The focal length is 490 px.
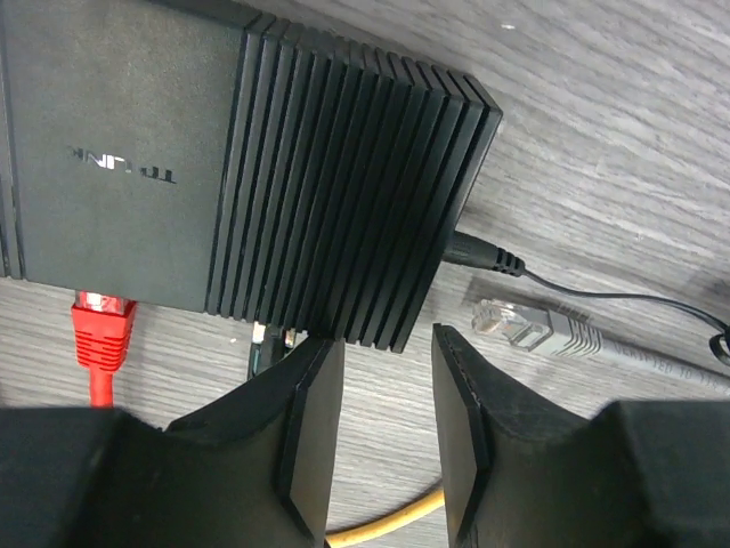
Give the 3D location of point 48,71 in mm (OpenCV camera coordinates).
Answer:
(-56, -36, 90)

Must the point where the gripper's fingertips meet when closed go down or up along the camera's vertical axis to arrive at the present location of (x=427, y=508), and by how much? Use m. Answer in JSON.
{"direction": "down", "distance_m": 0.081}

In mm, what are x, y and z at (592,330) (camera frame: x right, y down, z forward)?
(74, 18, 155)

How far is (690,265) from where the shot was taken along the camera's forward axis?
15.0cm

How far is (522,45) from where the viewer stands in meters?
0.114

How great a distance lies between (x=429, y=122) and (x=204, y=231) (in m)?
0.052

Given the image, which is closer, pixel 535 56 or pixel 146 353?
pixel 535 56

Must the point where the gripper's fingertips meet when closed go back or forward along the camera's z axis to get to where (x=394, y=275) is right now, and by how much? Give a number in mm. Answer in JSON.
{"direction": "back", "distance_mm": 35}

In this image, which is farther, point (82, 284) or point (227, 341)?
point (227, 341)

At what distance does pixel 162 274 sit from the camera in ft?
0.370

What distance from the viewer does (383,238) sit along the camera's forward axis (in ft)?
0.360

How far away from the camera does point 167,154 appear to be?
0.098 meters

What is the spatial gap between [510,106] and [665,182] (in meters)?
0.053

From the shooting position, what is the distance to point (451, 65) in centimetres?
11.6

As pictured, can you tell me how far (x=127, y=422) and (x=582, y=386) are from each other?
17.5 cm

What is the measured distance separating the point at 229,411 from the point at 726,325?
15.7 cm

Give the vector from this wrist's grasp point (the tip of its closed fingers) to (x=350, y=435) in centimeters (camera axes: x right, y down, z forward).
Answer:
(-1.1, 4.2, 3.7)

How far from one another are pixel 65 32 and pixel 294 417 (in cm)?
7.6

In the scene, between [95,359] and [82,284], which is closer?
[82,284]

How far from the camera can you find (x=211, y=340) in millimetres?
158

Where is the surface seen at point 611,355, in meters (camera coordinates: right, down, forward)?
(0.082, 0.027, 0.158)

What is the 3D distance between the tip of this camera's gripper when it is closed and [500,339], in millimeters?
42

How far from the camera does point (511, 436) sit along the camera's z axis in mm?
60

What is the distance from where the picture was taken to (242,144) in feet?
0.321

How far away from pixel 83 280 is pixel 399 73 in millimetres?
82

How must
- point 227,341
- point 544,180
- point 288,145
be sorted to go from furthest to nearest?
point 227,341 > point 544,180 > point 288,145

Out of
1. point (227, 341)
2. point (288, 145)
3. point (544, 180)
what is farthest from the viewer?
point (227, 341)
